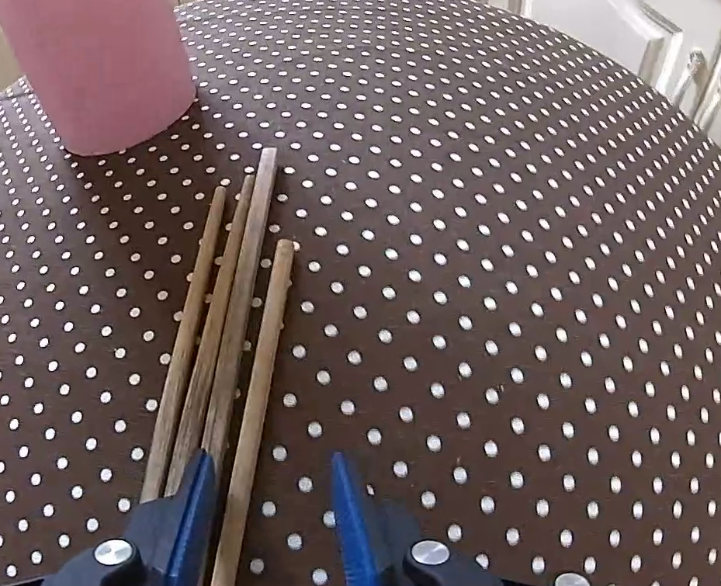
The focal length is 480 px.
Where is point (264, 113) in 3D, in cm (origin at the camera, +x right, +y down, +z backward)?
(-4.2, -8.5, -21.2)

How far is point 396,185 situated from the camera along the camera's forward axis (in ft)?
0.604

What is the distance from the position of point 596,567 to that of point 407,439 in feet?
0.226

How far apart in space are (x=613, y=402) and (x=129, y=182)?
0.672ft

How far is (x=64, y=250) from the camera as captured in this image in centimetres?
16.7

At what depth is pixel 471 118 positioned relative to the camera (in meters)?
0.212

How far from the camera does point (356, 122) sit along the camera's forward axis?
20.7 cm

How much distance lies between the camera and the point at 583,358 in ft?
0.476

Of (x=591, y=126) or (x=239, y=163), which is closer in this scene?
(x=239, y=163)

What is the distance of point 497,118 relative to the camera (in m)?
0.213

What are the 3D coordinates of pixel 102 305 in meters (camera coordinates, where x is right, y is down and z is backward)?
(-0.090, 0.003, -0.152)

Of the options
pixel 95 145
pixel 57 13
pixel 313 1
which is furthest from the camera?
pixel 313 1

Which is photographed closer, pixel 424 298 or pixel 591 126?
pixel 424 298

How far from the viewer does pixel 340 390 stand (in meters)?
0.136

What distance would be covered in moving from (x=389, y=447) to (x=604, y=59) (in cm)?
29.0

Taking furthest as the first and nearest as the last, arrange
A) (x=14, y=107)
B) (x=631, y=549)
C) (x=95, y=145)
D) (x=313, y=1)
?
1. (x=313, y=1)
2. (x=14, y=107)
3. (x=95, y=145)
4. (x=631, y=549)

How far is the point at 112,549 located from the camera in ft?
0.212

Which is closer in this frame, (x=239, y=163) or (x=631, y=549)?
(x=631, y=549)

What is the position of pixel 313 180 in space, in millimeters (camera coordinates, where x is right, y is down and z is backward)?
(-17, -44, -185)

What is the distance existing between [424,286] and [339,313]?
1.17 inches

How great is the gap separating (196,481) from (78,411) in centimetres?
6.5

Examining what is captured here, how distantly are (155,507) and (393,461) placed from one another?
6.6cm

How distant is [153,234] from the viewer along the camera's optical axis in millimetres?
170
